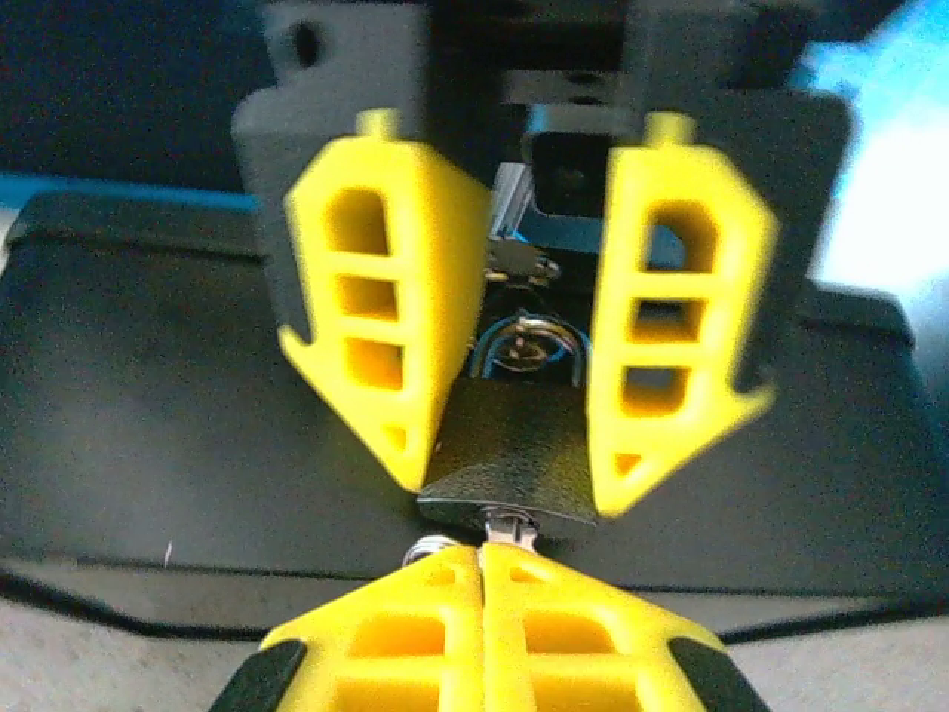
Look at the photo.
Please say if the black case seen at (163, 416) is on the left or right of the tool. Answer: left
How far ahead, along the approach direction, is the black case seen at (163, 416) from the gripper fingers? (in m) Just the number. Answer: 0.033
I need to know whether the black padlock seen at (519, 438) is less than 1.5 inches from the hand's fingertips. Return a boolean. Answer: true
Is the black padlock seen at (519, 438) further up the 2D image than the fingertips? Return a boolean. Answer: true
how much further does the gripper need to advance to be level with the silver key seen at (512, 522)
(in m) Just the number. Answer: 0.011
